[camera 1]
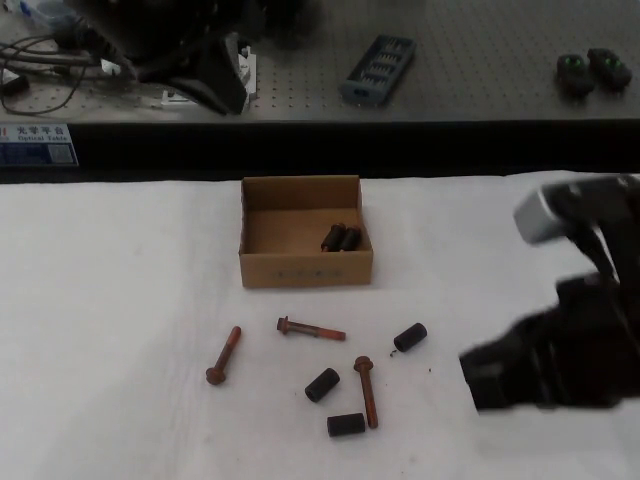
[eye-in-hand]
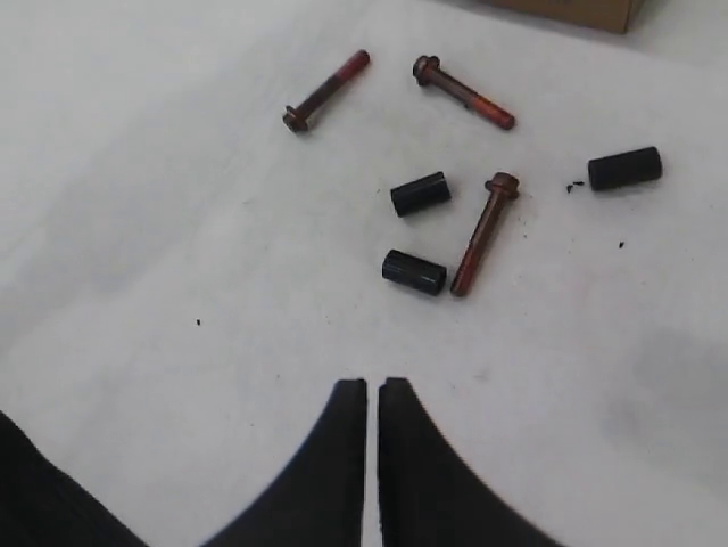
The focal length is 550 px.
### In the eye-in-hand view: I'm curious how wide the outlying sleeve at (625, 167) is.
18 mm

